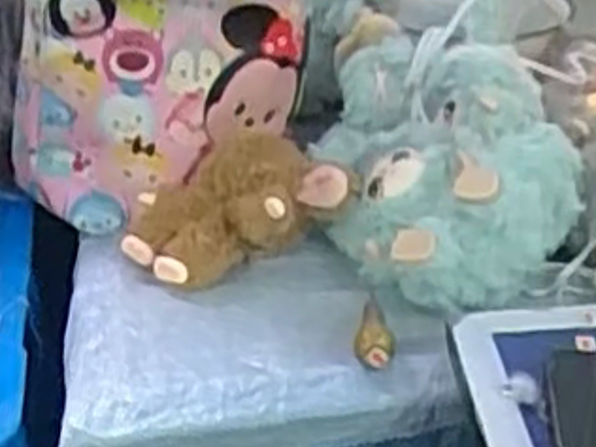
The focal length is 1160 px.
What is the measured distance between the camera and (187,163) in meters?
0.710

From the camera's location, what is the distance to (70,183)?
0.718 metres

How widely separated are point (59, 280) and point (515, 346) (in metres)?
0.305

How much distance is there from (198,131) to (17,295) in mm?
144

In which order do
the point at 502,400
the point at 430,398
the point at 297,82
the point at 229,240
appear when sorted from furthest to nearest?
the point at 297,82
the point at 229,240
the point at 430,398
the point at 502,400

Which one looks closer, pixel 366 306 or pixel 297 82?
pixel 366 306

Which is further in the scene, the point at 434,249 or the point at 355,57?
the point at 355,57

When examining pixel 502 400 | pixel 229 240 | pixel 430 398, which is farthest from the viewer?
pixel 229 240

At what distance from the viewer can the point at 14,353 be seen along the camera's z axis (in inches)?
24.43

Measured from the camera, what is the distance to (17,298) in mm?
671

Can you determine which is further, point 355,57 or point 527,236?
point 355,57

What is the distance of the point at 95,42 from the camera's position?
2.187 ft

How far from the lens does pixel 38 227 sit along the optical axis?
29.67 inches

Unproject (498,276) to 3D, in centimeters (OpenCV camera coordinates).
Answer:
(10.9, 2.9, 63.7)

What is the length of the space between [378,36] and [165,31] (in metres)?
0.170

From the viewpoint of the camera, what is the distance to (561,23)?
0.820 m

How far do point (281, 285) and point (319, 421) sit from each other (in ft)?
0.400

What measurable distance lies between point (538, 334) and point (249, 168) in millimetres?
199

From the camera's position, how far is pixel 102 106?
69.0cm

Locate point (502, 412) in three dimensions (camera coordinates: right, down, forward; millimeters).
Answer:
(93, 85, 527)

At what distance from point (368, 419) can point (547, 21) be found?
35.7 centimetres

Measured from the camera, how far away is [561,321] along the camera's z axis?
589mm

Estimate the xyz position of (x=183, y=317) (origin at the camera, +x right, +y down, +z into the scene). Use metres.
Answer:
(-0.063, 0.052, 0.641)
